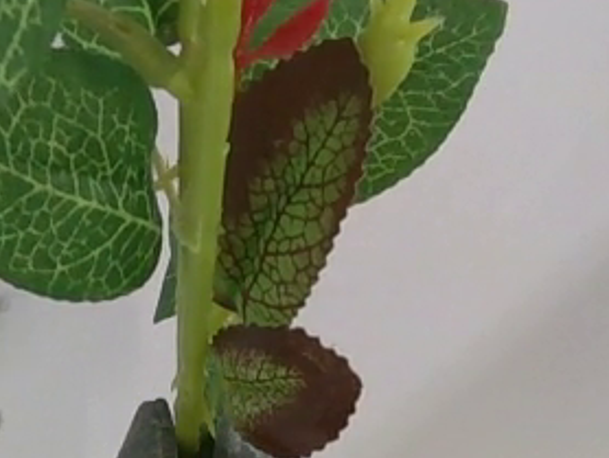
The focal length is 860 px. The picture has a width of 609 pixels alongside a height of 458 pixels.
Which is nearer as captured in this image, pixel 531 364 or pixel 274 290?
pixel 274 290

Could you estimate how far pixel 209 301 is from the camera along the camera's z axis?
112mm

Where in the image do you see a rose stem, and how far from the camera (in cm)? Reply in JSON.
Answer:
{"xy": [202, 231], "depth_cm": 10.8}

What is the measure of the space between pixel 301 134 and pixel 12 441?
12.65 inches

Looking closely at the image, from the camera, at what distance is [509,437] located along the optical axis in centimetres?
49.6

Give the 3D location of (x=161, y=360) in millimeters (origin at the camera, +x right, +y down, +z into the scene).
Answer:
(-64, 59, 376)

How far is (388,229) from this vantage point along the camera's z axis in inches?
14.62

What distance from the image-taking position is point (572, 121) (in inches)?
14.51

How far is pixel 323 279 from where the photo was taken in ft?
1.236

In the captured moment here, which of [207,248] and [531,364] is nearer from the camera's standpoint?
[207,248]

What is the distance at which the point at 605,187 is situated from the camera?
398 mm

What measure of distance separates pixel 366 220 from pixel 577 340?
0.531 ft

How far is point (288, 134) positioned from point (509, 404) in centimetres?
40.2

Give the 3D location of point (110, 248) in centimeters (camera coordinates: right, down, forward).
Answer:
(-2.6, 0.3, 11.3)

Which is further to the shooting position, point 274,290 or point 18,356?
point 18,356

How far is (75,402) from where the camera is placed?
1.227ft

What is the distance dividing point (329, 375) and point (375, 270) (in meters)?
0.272

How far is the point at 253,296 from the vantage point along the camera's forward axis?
0.113 m
